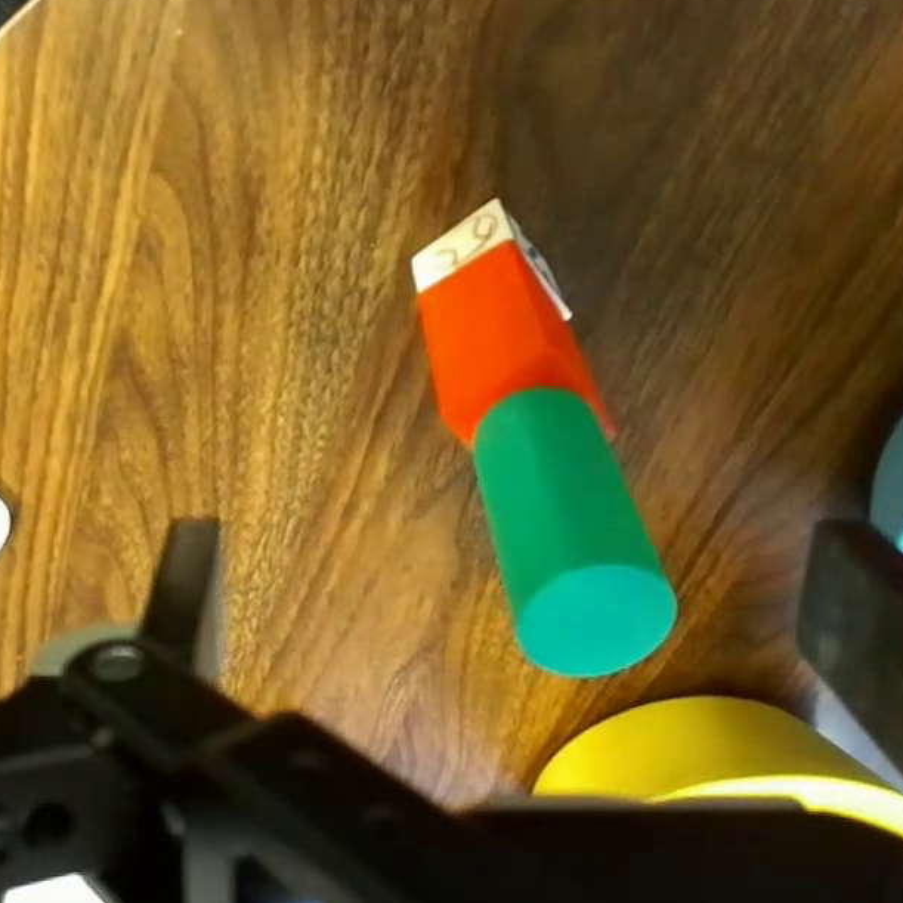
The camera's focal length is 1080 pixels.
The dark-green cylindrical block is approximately 1 inch in width.
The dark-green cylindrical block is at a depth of 7 inches.
